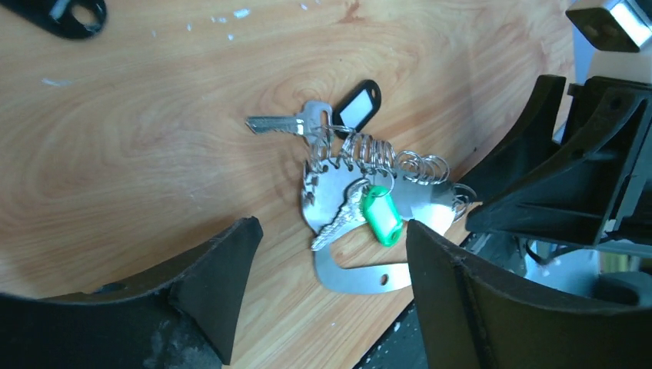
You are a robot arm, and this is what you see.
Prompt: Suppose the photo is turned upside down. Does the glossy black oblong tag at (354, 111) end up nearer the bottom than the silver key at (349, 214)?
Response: yes

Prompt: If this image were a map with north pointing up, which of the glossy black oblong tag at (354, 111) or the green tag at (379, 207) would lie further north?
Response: the glossy black oblong tag

